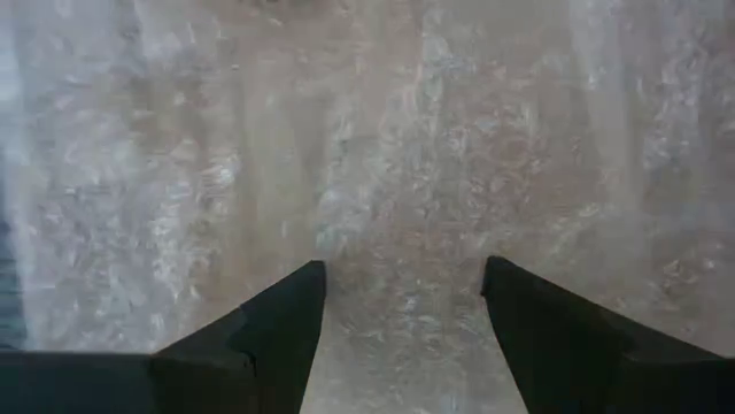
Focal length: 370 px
- gripper-frame offset to the bubble wrap sheet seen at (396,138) (centimetres)?
- Left: 0.2 centimeters; up: 3.6 centimeters; forward: 1.7 centimeters.
